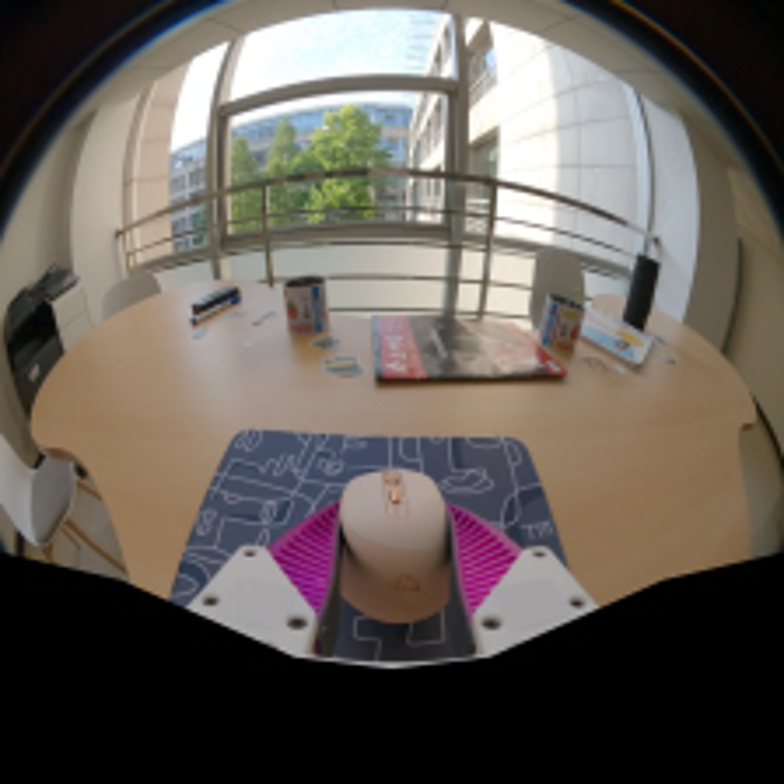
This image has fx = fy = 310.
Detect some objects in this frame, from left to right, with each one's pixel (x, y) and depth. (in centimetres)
1. dark blue mouse pad: [264, 484], 24.5 cm
2. cylindrical can: [306, 309], 46.9 cm
3. small card: [337, 365], 41.2 cm
4. red and gray magazine: [407, 348], 44.4 cm
5. white chair: [558, 271], 124.5 cm
6. cylindrical can: [561, 316], 44.1 cm
7. white blue booklet: [617, 337], 52.9 cm

